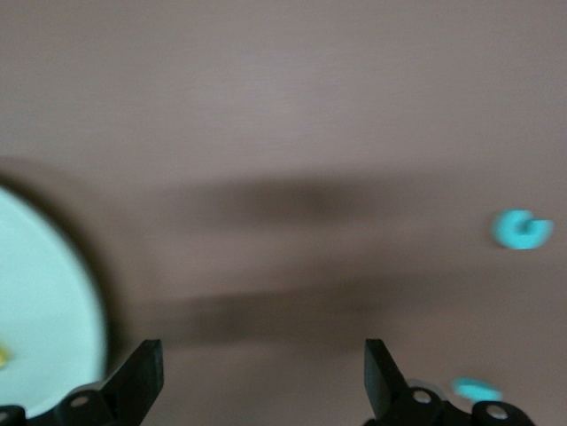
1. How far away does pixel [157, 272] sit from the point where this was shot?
21.3 centimetres.
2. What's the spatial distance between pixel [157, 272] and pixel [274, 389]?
11.0 centimetres.
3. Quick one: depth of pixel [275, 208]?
20.5 centimetres.
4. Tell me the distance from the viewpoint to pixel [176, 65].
18.9 centimetres.
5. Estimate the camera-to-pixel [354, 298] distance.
21.5 centimetres.
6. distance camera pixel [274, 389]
22.9 centimetres.
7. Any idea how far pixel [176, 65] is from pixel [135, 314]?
15.3 centimetres.
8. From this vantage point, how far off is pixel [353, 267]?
21.1 centimetres.
